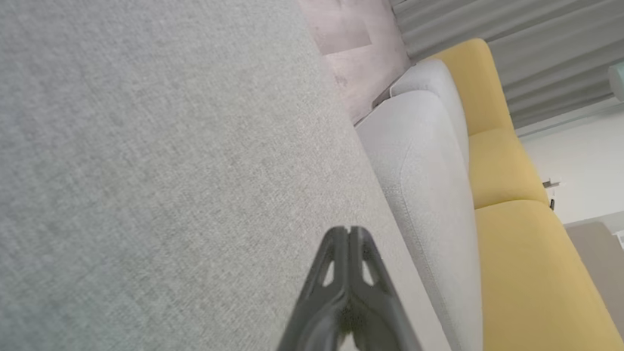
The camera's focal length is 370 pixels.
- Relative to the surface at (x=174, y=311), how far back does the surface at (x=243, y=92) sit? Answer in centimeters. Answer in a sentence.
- Depth difference is 8.2 centimeters.
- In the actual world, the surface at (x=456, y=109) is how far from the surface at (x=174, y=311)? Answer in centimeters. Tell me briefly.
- Roughly 222.8 centimeters in a straight line.
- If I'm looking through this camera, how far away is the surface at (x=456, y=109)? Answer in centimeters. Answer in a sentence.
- That's 212.8 centimeters.
